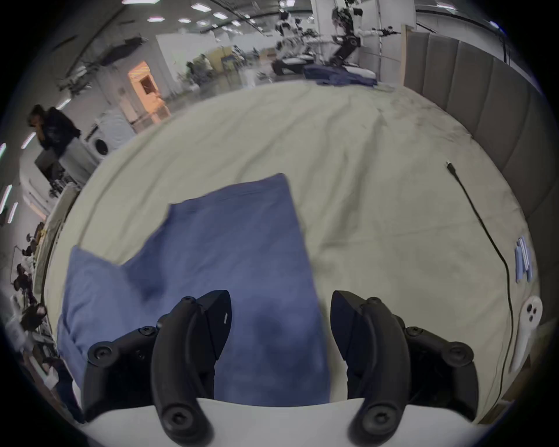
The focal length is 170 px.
Tell me how far into the scene the blue cloth at 227,241 sits, measured from the camera. [metres] Answer in a sentence.
Its depth is about 0.157 m.
Checking: how far is pixel 257,355 from my camera right now? [metres] Answer in a sentence.
The camera is 0.101 m from pixel 257,355.
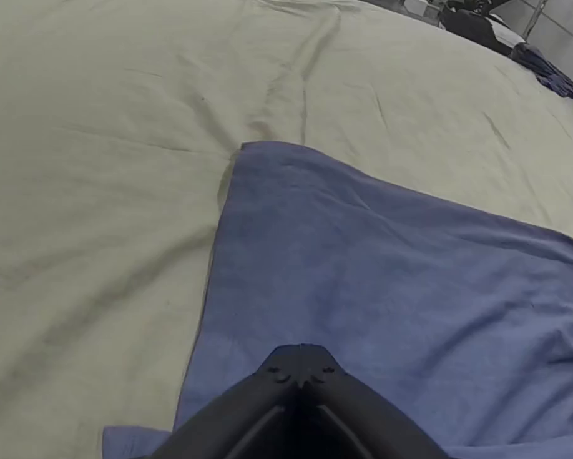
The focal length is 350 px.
Tell me how far into the scene the shirt at 416,298 sits, measured from the camera. [metres] Answer in a sentence.
Its depth is about 0.233 m.
Checking: how far is pixel 486,29 from my camera right now? [metres] Answer in a sentence.
The camera is 1.955 m from pixel 486,29.
